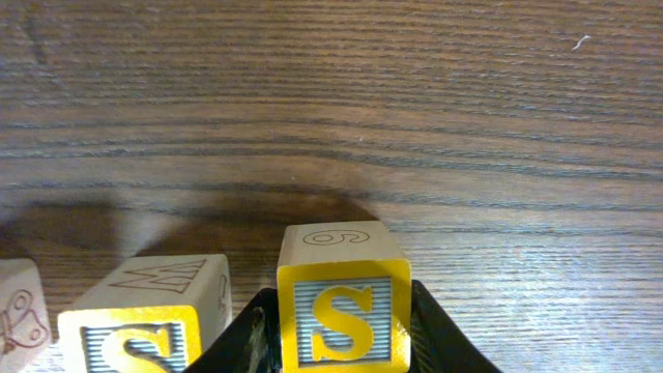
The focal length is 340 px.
If the wrist camera rolled 180 degrees about its lens axis, on which side of the cube at pixel (x=24, y=316) would the block at pixel (x=344, y=278) appear, right or left? Answer: Left
Once the picture is given a quarter turn to the right, is the cube at pixel (x=24, y=316) positioned lower or higher than the block at pixel (x=344, y=278)? Answer: Higher
